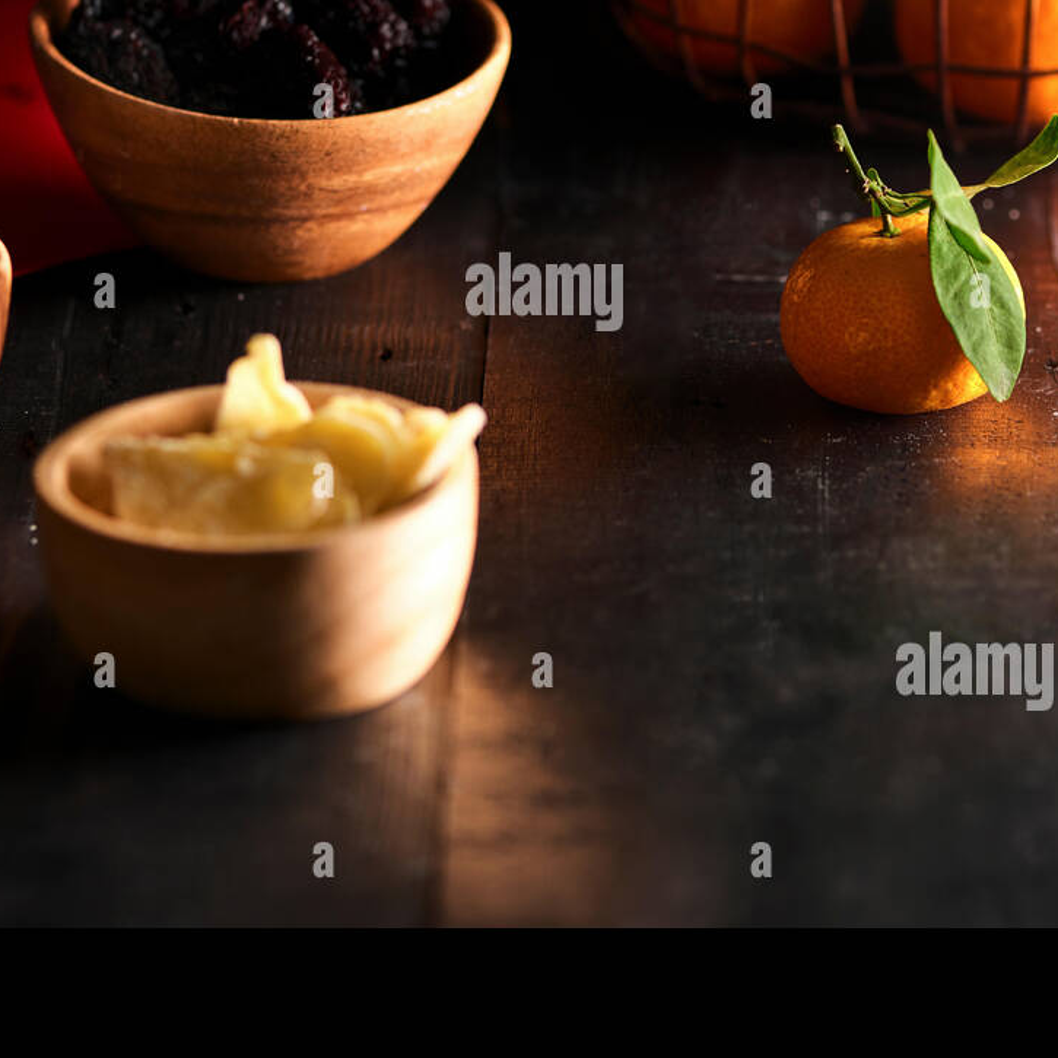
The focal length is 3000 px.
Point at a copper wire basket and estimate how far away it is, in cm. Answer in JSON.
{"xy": [874, 57], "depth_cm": 91.1}
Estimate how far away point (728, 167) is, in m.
0.88
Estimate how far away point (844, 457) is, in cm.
74.1
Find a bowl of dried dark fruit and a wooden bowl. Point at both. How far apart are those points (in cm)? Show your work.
Bowl of dried dark fruit: at (270, 98), depth: about 78.1 cm
Wooden bowl: at (261, 159), depth: about 76.9 cm
Difference across the image: about 1.7 cm
Depth difference = 78.1 - 76.9 = 1.2 cm
Total distance = sqrt(difference across the image^2 + depth difference^2) = sqrt(1.7^2 + 1.2^2) = 2.1 cm
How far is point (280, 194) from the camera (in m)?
0.78
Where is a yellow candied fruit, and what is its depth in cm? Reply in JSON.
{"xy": [283, 457], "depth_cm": 64.0}
